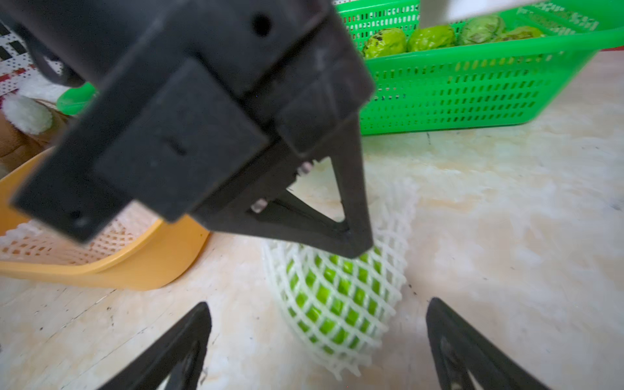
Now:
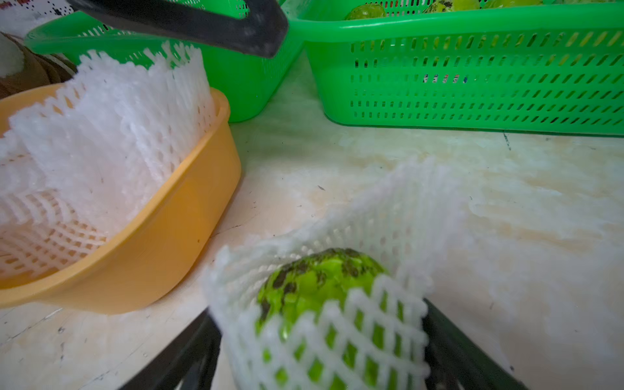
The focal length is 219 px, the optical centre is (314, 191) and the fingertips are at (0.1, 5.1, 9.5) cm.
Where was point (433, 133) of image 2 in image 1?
[375, 138]
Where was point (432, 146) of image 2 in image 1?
[373, 148]
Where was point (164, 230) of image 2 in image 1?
[176, 226]
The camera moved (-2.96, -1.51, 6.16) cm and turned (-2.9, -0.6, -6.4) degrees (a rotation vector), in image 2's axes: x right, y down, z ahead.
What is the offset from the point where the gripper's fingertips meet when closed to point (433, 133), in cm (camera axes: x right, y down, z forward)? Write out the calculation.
In image 1: (375, 138)
Lens distortion: small
With the camera's turn undone = (375, 138) rotated by (2.9, 0.6, 6.4) degrees = (385, 133)
Disparity in x = 385 - 433 = -48 px
Pixels from centre = 385 - 314 = 71 px
Depth = (focal length * move right - pixels from centre * move ahead) / disparity = (219 * (-2.96) - 71 * 6.16) / (-48) = (-648.24 - 437.36) / (-48) = -1085.6 / (-48) = 22.6 cm
Right of the camera ≈ 12.4 cm
Down from the camera ≈ -5.6 cm
Offset = (right, down, depth) - fingertips = (12.4, -5.6, 22.6) - (0.1, 5.1, 9.5) = (12.3, -10.7, 13.1) cm
Would the fingertips close on that exact spot? no
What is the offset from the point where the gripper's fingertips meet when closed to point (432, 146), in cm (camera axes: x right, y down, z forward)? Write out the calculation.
In image 1: (373, 148)
Lens distortion: small
With the camera's turn undone = (373, 148) rotated by (2.9, 0.6, 6.4) degrees = (381, 143)
Disparity in x = 381 - 432 = -51 px
Pixels from centre = 381 - 314 = 67 px
Depth = (focal length * move right - pixels from centre * move ahead) / disparity = (219 * (-2.96) - 67 * 6.16) / (-51) = (-648.24 - 412.72) / (-51) = -1060.96 / (-51) = 20.8 cm
Right of the camera ≈ 11.3 cm
Down from the camera ≈ -4.0 cm
Offset = (right, down, depth) - fingertips = (11.3, -4.0, 20.8) - (0.1, 5.1, 9.5) = (11.2, -9.1, 11.3) cm
Would the fingertips close on that exact spot? no
